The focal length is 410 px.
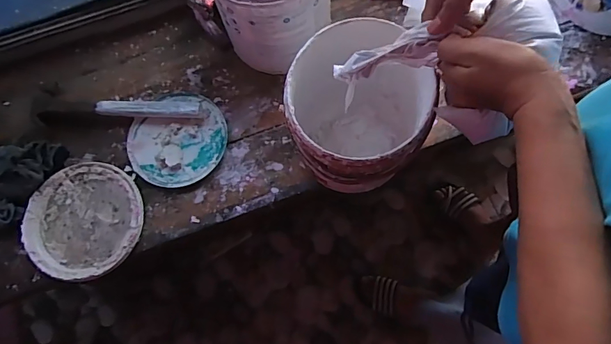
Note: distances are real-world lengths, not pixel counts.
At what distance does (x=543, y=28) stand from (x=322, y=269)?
1038mm

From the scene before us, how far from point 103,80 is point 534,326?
2.381 ft

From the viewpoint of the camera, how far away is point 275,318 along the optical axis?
1277 millimetres

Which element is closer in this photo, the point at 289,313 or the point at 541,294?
the point at 541,294

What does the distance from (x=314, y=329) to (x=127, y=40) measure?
0.968m

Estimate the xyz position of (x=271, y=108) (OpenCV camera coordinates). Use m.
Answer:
(-0.056, -0.106, 0.678)

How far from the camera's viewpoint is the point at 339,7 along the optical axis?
726mm

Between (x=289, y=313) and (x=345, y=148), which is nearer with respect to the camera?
(x=345, y=148)

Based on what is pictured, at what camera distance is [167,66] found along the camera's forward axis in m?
0.715

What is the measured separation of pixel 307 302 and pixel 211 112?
2.680 feet

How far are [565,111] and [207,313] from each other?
119.5 centimetres

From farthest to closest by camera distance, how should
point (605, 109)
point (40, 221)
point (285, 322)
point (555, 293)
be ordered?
point (285, 322)
point (40, 221)
point (605, 109)
point (555, 293)

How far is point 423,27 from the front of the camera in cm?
40.6

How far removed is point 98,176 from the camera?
0.656 meters

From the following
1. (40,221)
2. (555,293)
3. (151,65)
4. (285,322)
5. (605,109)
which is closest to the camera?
(555,293)

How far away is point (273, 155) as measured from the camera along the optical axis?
2.148 ft

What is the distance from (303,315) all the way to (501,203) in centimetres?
72.7

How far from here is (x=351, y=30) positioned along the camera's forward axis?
49.2 cm

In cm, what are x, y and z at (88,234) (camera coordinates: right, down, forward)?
(-33.8, 9.7, 63.5)

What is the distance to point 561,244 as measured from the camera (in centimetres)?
30.2

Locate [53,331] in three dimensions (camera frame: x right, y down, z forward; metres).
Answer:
(-0.813, 0.515, 1.311)

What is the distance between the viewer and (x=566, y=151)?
0.321 meters

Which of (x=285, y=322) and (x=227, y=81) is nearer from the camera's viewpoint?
(x=227, y=81)
